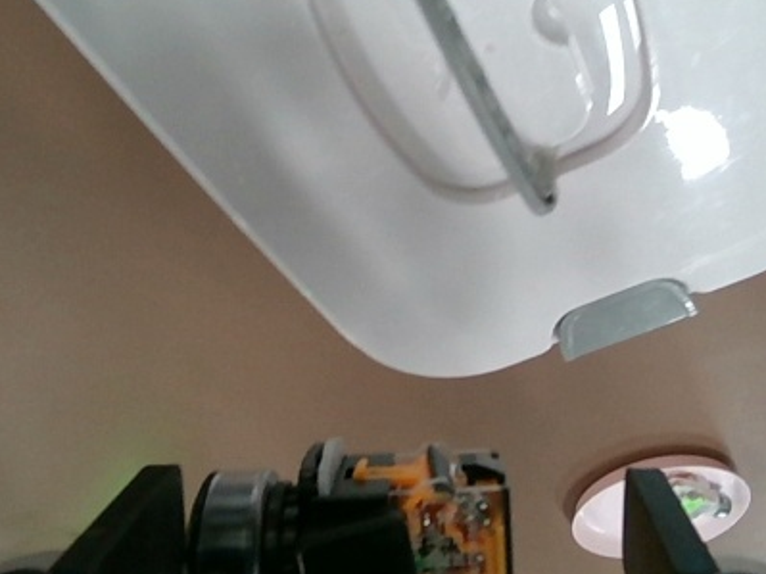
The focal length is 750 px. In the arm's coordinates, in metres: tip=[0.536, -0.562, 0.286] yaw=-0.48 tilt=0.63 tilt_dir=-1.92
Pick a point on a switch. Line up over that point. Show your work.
Switch: pixel (455, 538)
Where the gripper would land: (404, 508)
Gap right in the picture ≈ 0.011 m
Gap up in the picture ≈ -0.006 m
Picture right, in the arm's axes = (cos(yaw), sin(yaw)) = (cos(-0.48), sin(-0.48)) = (0.887, -0.462)
Picture up, in the arm's axes = (-sin(yaw), cos(yaw)) = (0.462, 0.887)
Move = gap right × picture right + gap up × picture up = 0.011 × (0.887, -0.462) + (-0.006) × (0.462, 0.887) = (0.007, -0.010) m
Target = tip + move = (0.536, -0.562) + (0.007, -0.010) = (0.543, -0.572) m
Distance to move = √(0.007² + (-0.010)²) = 0.012 m
Lined up before moving (within 0.02 m)? 0.012 < 0.02, so yes
